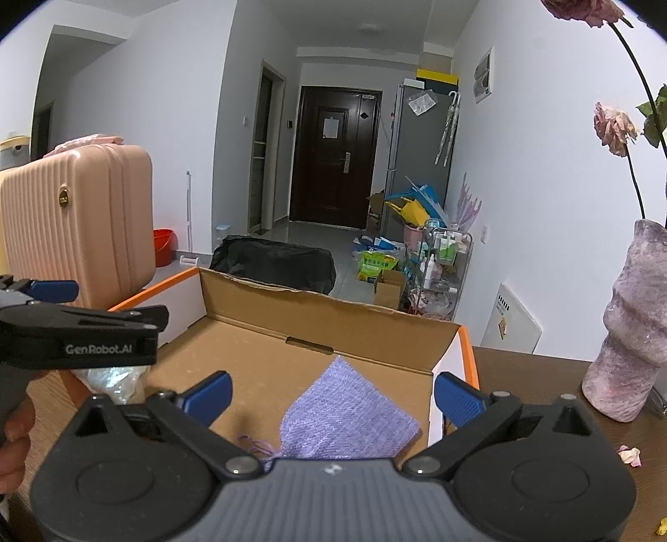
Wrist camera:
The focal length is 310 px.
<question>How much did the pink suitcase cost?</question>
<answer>The price of the suitcase cannot be determined from the photo.</answer>
<question>Estimate the distance from the camera to the open cardboard box near (317, 317). (Unit: meters)</question>
<answer>Roughly 0.35 m.</answer>
<question>So how far is the spot at pixel (341, 122) from the pale crinkled bag near (115, 382), in meters?</question>
<answer>Roughly 4.63 m.</answer>
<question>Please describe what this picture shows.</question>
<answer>The picture shows a black gripper with blue pads in front of an open cardboard box holding a purple textured fabric item, with a pink suitcase, a vase of flowers and a hallway leading to a dark door around it.</answer>
<question>Which of the spot at pixel (548, 145) and the pale crinkled bag near (115, 382) is at the greater distance from the camera?</question>
<answer>The spot at pixel (548, 145).</answer>
<question>Tell me the distance from the viewpoint to the purple knitted pouch near (350, 417). (Unit: meters)</question>
<answer>Roughly 0.21 m.</answer>
